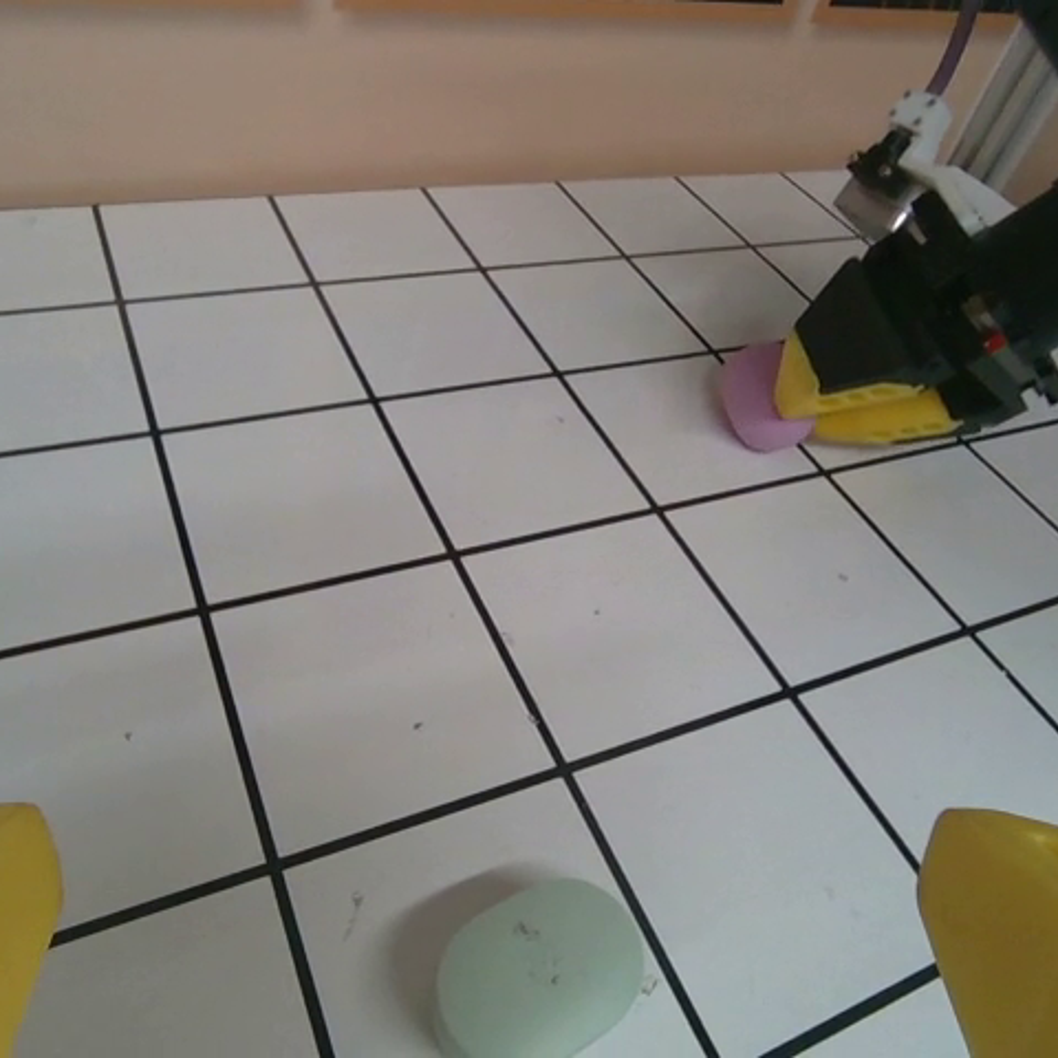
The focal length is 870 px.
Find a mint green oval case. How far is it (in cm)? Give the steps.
Location: (536, 984)
Endpoints: (439, 966), (644, 966)
Size in pixels = 644 - 439 = 205 px
Physical size ≈ 5.5 cm
Distance from the camera = focal length · physical size / size in pixels = 870 · 5.5 / 205 = 23.3 cm
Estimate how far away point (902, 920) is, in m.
0.278
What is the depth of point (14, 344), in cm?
40.0
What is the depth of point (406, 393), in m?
0.419
